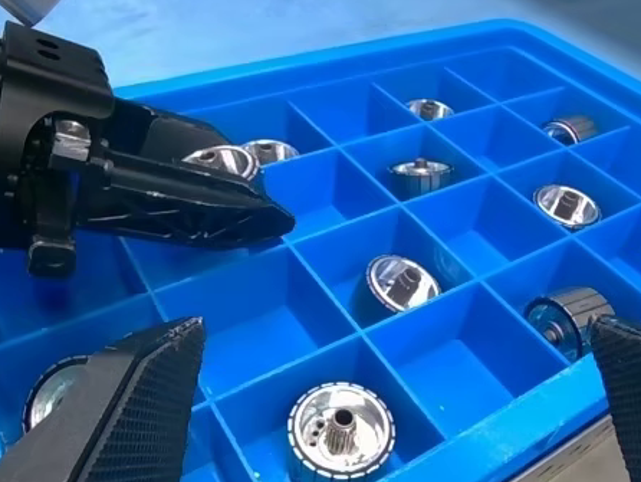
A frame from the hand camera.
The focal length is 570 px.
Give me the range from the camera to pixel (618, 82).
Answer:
Approximately 33.4 centimetres
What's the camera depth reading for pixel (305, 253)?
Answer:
Approximately 24.2 centimetres
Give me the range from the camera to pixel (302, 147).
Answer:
Approximately 31.5 centimetres
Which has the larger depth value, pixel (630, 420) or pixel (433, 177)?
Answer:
Pixel (433, 177)
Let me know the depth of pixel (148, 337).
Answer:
Approximately 8.7 centimetres
